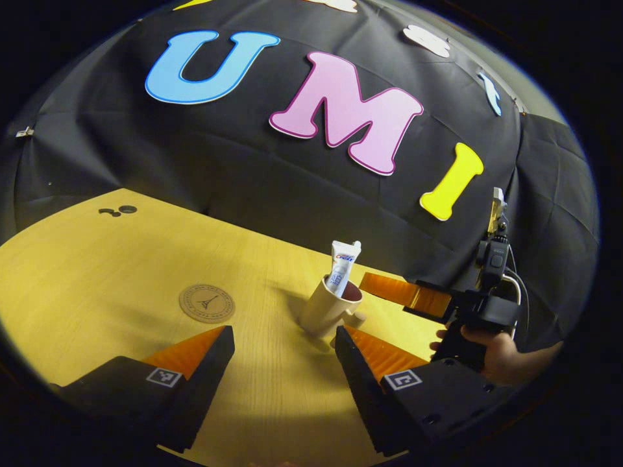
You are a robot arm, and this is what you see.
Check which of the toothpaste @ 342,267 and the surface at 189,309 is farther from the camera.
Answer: toothpaste @ 342,267
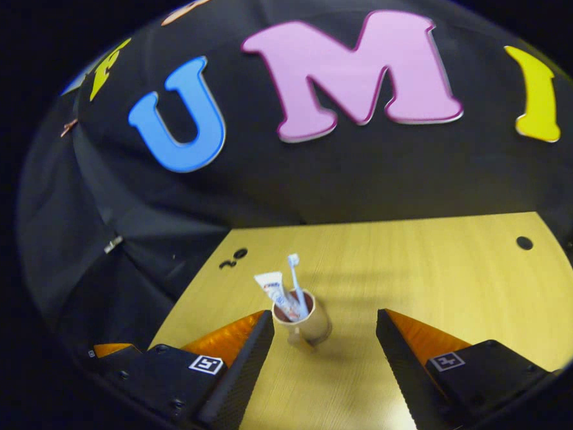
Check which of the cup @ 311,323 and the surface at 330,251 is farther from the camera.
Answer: surface at 330,251
